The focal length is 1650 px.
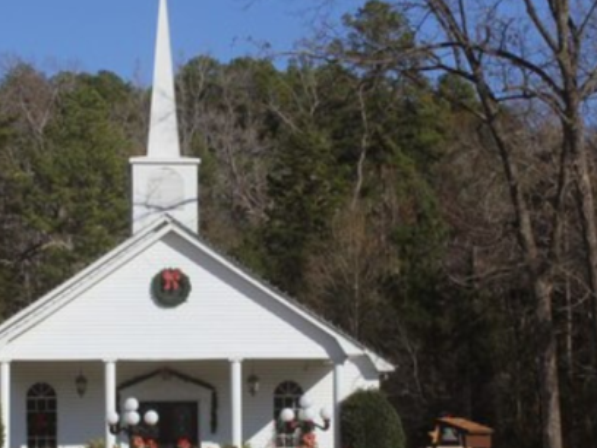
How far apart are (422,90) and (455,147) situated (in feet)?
101

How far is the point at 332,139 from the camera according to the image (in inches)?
2780

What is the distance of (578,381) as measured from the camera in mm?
53158

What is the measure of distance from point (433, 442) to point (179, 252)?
42.3 ft

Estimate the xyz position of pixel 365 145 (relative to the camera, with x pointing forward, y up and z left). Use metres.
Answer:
(65.56, 3.09, -2.63)

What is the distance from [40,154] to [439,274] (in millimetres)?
21809

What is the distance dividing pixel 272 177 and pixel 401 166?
6.10 meters

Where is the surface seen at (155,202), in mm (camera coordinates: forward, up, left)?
(43199, 555, 3731)

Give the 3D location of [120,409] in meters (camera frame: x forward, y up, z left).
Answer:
(41.98, -4.72, 4.53)

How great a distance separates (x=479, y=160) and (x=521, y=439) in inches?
515

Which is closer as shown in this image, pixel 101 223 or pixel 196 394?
pixel 196 394

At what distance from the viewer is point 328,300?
5596 cm

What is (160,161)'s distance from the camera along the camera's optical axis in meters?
43.1

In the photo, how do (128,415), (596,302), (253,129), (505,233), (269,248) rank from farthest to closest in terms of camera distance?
1. (253,129)
2. (269,248)
3. (505,233)
4. (596,302)
5. (128,415)

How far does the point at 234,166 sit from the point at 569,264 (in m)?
27.5

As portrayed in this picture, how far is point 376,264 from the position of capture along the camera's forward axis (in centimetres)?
5585

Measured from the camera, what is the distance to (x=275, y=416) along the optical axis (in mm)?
41825

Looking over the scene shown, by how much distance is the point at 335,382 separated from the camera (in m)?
40.6

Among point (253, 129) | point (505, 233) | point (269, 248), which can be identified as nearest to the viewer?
point (505, 233)

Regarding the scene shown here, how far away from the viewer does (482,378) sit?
52708mm

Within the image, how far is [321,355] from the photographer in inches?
1584

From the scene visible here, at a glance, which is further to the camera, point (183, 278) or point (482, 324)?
point (482, 324)

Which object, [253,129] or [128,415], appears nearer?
[128,415]
